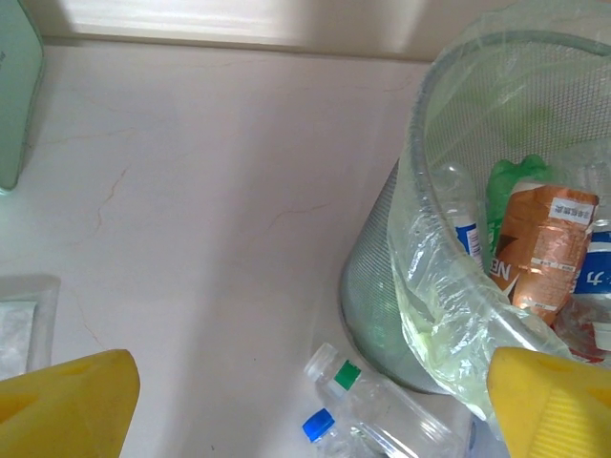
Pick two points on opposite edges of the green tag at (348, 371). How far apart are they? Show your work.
Actual size ≈ 2.4 cm
Endpoints: (340, 384), (354, 365)
Apparent size = √((354 − 340)² + (384 − 365)²) = 24 px
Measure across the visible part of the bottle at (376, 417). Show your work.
Actual size ≈ 6.0 cm
Endpoints: (361, 436), (401, 389)
Apparent size = √((401 − 361)² + (436 − 389)²) = 62 px
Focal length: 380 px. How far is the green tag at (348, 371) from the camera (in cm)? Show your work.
Depth = focal length × actual size ÷ apparent size = 380 × 2.4 ÷ 24 = 38.0 cm
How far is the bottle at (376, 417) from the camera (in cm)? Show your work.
Depth = focal length × actual size ÷ apparent size = 380 × 6.0 ÷ 62 = 36.8 cm
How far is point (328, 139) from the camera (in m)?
0.559
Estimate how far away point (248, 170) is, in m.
0.515
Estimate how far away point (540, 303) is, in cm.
26.4
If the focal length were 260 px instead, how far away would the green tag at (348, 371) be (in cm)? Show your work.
Depth = focal length × actual size ÷ apparent size = 260 × 2.4 ÷ 24 = 26.0 cm
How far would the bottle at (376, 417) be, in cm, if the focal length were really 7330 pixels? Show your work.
Depth = focal length × actual size ÷ apparent size = 7330 × 6.0 ÷ 62 = 709.4 cm
